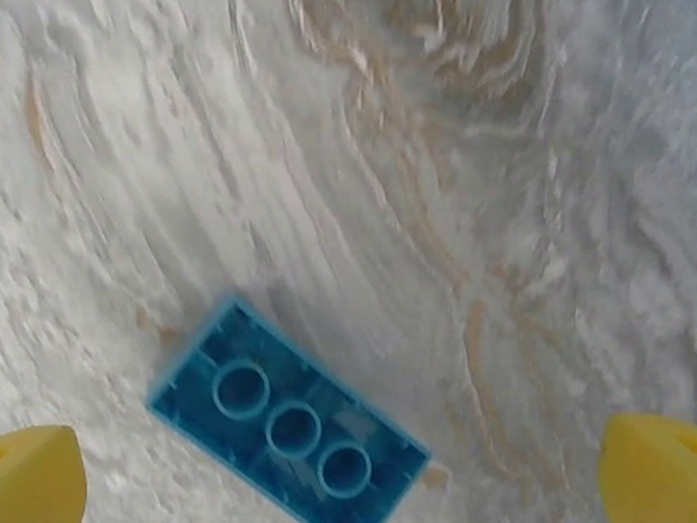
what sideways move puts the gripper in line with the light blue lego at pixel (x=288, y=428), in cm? Just about 1.1 cm to the left.
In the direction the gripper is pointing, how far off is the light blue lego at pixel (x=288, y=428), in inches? 2.0 in ahead.
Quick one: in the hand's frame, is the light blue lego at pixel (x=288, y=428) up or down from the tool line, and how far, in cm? Shift 4.6 cm down.
